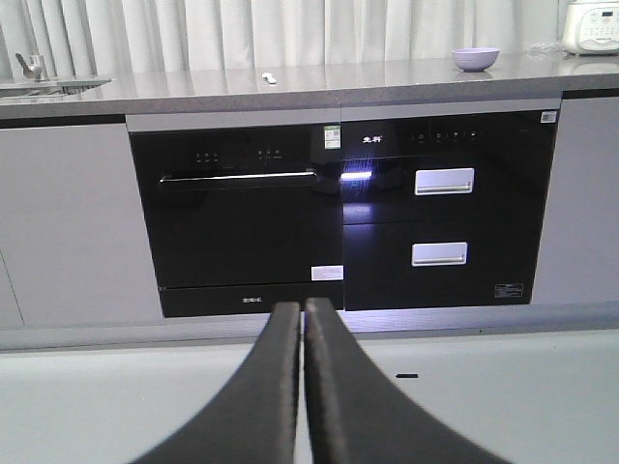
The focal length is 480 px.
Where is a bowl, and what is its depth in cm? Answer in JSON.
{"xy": [471, 60], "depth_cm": 135.9}
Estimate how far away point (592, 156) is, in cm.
132.8
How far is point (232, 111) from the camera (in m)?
1.289
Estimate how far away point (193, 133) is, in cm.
131.2
